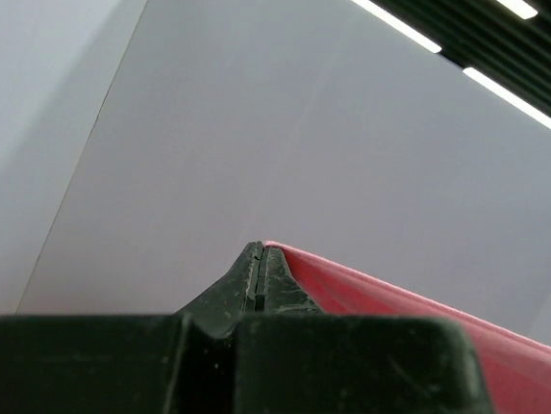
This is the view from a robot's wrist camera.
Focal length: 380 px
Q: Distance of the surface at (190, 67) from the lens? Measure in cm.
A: ~78.1 cm
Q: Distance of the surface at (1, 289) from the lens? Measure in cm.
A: ~69.8 cm
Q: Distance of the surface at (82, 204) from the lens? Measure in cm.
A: ~80.5 cm
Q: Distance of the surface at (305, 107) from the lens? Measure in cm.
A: ~82.9 cm
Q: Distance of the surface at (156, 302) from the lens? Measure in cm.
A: ~87.7 cm
